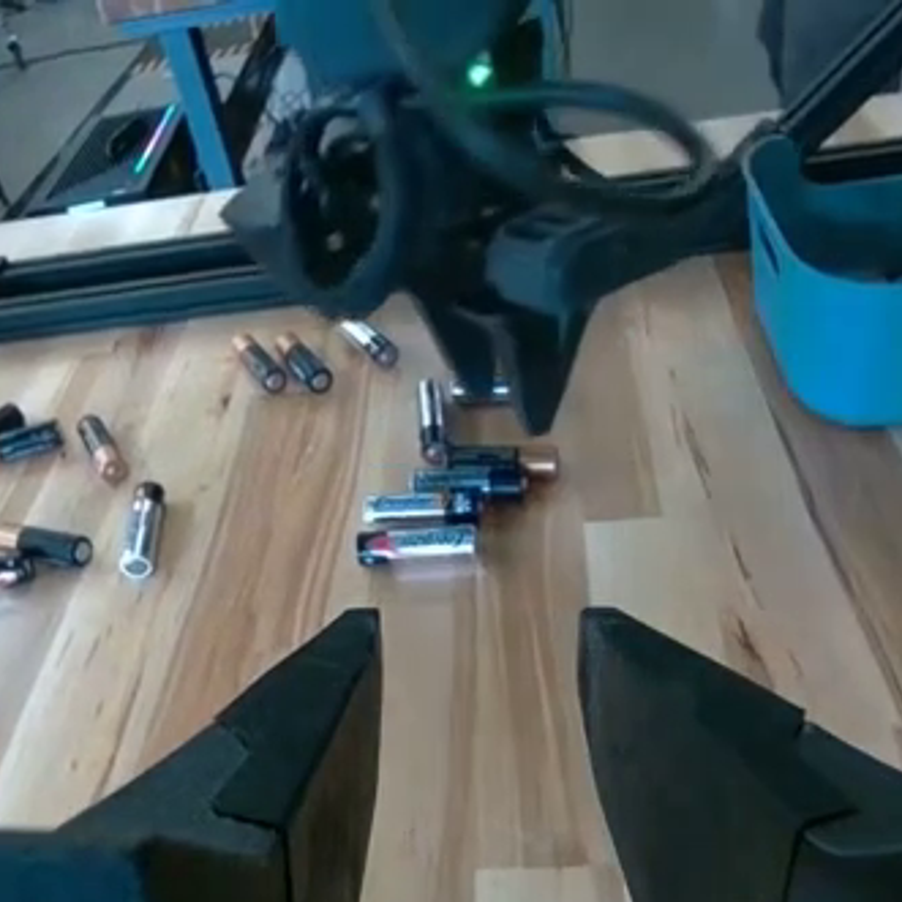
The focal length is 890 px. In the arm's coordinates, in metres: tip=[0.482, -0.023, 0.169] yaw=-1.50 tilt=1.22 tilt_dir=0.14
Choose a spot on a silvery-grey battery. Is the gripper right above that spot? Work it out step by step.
Silvery-grey battery: at (148, 494)
Going straight down, the gripper lands: below the image
Offset right in the image ~ -0.164 m
Offset up in the image ~ 0.243 m
Image right, in the arm's axes = (cos(yaw), sin(yaw)) = (cos(-1.50), sin(-1.50)) = (0.071, -0.997)
Image up, in the arm's axes = (-sin(yaw), cos(yaw)) = (0.997, 0.071)
Move = offset right * image right + offset up * image up = -0.164 * (0.071, -0.997) + 0.243 * (0.997, 0.071) = (0.231, 0.181) m
Goal = tip + move = (0.482, -0.023) + (0.231, 0.181) = (0.713, 0.158) m
Distance to move = sqrt(0.231**2 + 0.181**2) = 0.293 m
Lined up (within 0.02 m)? 0.293 >= 0.02, so no
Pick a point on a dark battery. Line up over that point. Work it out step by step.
Dark battery: at (53, 546)
Going straight down, the gripper lands: below the image
Offset right in the image ~ -0.205 m
Offset up in the image ~ 0.218 m
Image right, in the arm's axes = (cos(yaw), sin(yaw)) = (cos(-1.50), sin(-1.50)) = (0.071, -0.997)
Image up, in the arm's axes = (-sin(yaw), cos(yaw)) = (0.997, 0.071)
Move = offset right * image right + offset up * image up = -0.205 * (0.071, -0.997) + 0.218 * (0.997, 0.071) = (0.203, 0.220) m
Goal = tip + move = (0.482, -0.023) + (0.203, 0.220) = (0.685, 0.197) m
Distance to move = sqrt(0.203**2 + 0.220**2) = 0.299 m
Lined up to begin with (within 0.02 m)? 0.299 >= 0.02, so no
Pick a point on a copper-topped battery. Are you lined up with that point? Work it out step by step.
Copper-topped battery: at (94, 434)
Going straight down, the gripper lands: below the image
Offset right in the image ~ -0.209 m
Offset up in the image ~ 0.301 m
Image right, in the arm's axes = (cos(yaw), sin(yaw)) = (cos(-1.50), sin(-1.50)) = (0.071, -0.997)
Image up, in the arm's axes = (-sin(yaw), cos(yaw)) = (0.997, 0.071)
Move = offset right * image right + offset up * image up = -0.209 * (0.071, -0.997) + 0.301 * (0.997, 0.071) = (0.285, 0.230) m
Goal = tip + move = (0.482, -0.023) + (0.285, 0.230) = (0.767, 0.207) m
Distance to move = sqrt(0.285**2 + 0.230**2) = 0.366 m
Lined up (within 0.02 m)? 0.366 >= 0.02, so no
